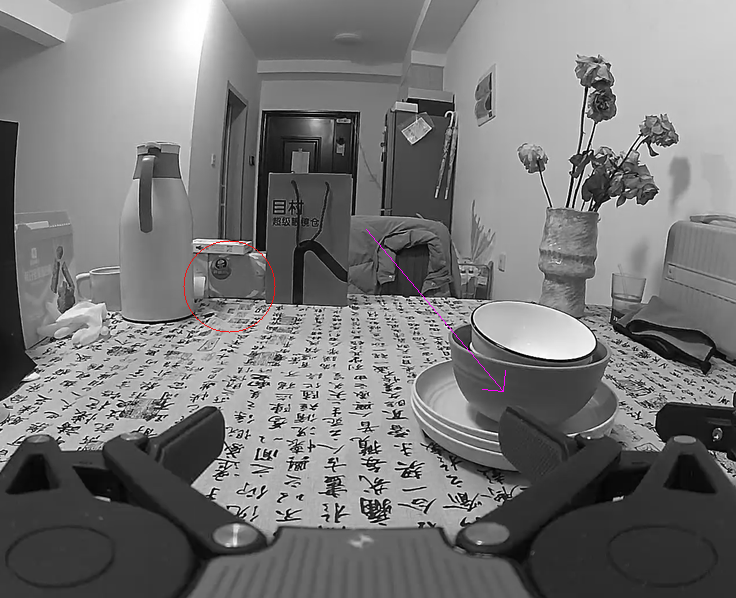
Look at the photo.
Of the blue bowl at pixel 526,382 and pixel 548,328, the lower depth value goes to the blue bowl at pixel 526,382.
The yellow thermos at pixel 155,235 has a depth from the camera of 66.4 cm.
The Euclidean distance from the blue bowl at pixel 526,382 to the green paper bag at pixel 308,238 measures 65.3 cm.
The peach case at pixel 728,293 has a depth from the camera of 59.1 cm.
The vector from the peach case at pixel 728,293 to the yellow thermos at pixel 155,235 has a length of 103.7 cm.
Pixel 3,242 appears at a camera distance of 42.2 cm.
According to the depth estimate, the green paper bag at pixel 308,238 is 88.1 cm from the camera.
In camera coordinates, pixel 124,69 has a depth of 261.8 cm.
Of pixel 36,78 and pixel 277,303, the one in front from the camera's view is pixel 277,303.
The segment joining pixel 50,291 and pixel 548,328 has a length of 72.1 cm.
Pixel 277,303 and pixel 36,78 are 367.1 cm apart.
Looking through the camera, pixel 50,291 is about 56.9 cm away.
